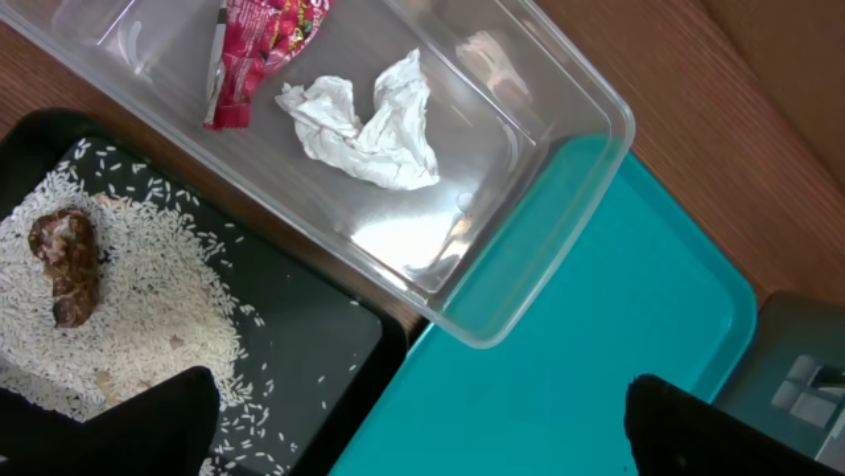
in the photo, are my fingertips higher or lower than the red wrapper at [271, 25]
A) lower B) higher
A)
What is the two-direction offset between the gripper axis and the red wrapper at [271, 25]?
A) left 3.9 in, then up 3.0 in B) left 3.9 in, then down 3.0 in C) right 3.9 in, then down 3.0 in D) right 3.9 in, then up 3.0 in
A)
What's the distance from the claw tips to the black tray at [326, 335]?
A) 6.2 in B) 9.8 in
B)
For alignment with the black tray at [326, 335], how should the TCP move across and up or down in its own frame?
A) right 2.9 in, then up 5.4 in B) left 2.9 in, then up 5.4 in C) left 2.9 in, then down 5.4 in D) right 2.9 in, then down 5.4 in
C)
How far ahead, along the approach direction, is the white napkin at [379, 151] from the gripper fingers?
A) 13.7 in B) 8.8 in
B)
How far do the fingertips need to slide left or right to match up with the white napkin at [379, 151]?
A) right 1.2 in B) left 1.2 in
B)
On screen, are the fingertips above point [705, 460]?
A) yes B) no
A)
